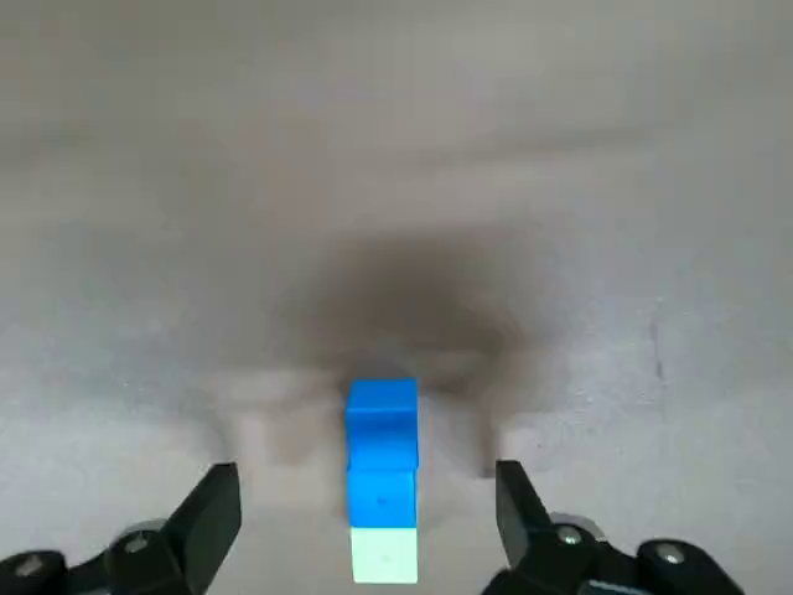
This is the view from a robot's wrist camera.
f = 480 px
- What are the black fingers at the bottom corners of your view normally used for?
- They are normally used for gripping and holding objects.
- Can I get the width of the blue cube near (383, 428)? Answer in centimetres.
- about 1.9 cm
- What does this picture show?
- It shows blue blocks and a pale green block lined up on a plain greyish surface, between two black gripper fingers.
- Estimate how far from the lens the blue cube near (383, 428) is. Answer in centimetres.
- about 12.9 cm
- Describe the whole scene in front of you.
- Your two black gripper fingers reach in from the bottom left and bottom right corners. Between them, blue blocks and a pale green block form a line, with the pale green one nearest the bottom edge. The rest of the view is a plain greyish-beige surface with soft, dark shadows across it.
